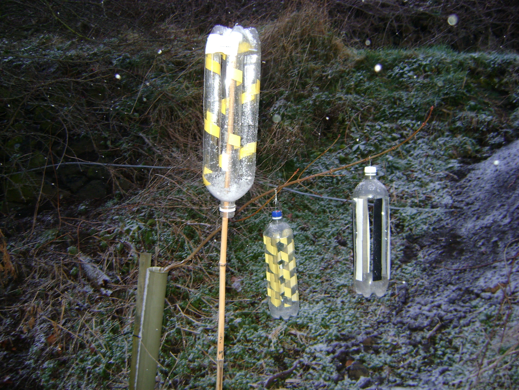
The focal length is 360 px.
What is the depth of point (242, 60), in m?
0.820
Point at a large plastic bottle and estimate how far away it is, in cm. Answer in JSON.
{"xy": [370, 236], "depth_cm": 97.6}
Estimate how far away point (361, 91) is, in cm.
117.5
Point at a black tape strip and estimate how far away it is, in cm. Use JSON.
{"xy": [378, 239], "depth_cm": 92.1}
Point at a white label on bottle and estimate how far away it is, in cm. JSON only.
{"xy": [358, 238], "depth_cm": 94.9}
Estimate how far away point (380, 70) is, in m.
1.186
